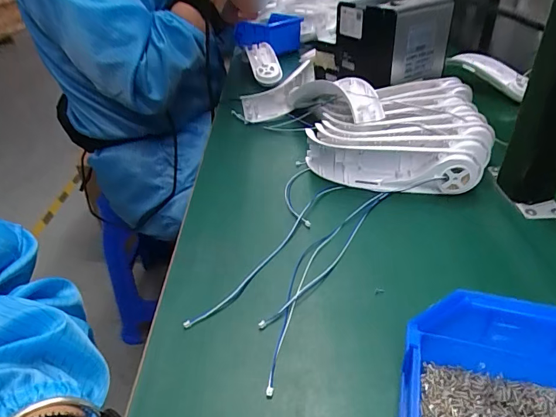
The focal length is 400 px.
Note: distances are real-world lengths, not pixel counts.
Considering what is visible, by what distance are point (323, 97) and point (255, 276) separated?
314 millimetres

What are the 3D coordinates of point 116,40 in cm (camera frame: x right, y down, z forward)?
(-22.8, -23.7, 56.9)

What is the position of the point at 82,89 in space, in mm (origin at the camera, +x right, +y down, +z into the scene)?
(-335, -204, 691)

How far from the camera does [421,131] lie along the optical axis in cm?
46.0

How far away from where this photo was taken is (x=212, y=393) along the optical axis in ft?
0.897

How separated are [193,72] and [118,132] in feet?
0.601

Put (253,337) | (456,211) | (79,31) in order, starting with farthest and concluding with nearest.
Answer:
(79,31) → (456,211) → (253,337)

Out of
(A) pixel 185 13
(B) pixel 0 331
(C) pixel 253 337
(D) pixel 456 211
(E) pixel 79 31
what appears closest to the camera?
(B) pixel 0 331

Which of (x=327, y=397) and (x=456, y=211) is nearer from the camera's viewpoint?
(x=327, y=397)

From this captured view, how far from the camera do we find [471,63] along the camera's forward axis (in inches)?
28.28

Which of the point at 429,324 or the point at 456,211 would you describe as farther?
the point at 456,211

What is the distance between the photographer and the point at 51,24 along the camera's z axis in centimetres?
59.5

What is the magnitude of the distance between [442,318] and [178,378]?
18.3 centimetres

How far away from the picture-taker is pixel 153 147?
0.770m

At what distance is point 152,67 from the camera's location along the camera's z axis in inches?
24.03

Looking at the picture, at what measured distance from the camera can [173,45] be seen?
1.951ft

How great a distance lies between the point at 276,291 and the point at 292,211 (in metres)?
0.115

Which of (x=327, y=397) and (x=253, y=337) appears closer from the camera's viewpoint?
(x=327, y=397)

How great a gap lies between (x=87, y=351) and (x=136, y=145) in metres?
0.587

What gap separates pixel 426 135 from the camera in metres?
0.453

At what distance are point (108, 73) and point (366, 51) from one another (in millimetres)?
408

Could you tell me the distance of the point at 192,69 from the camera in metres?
0.683

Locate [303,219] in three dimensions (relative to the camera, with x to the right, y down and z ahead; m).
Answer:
(0.026, 0.011, 0.416)
